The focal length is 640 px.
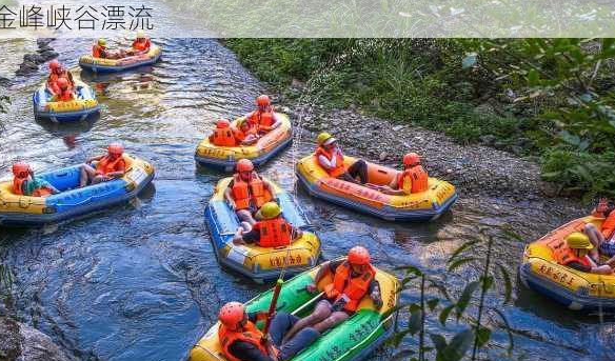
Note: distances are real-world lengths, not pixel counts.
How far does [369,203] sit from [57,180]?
562 centimetres

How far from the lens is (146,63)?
18995mm

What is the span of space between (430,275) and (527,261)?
1386 mm

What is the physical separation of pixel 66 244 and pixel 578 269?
772cm

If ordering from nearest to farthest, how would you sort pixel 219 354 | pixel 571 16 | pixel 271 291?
1. pixel 571 16
2. pixel 219 354
3. pixel 271 291

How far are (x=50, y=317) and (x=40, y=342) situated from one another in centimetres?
141

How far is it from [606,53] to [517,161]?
10.7m

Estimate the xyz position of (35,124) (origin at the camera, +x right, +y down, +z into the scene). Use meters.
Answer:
(-6.43, -1.32, 15.02)

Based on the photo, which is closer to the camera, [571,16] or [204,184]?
[571,16]

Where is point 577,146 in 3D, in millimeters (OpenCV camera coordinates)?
(1120, -140, 2641)

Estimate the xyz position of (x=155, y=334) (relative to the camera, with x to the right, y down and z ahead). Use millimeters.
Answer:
(-1967, 1987, 8222)

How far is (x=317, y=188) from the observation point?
11586 millimetres

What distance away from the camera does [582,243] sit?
866cm

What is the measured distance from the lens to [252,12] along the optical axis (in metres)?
22.4

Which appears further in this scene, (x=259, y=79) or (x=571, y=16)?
(x=259, y=79)

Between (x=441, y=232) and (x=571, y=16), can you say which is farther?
(x=441, y=232)

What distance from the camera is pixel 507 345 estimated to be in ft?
26.2

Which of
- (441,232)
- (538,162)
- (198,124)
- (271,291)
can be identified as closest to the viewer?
(271,291)

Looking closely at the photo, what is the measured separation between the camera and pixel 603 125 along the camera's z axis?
2.55 m

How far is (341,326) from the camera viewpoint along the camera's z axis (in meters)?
7.52

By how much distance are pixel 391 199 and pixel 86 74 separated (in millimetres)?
11544

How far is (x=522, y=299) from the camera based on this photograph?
9051mm

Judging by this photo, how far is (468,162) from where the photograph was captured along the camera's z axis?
12.7 meters
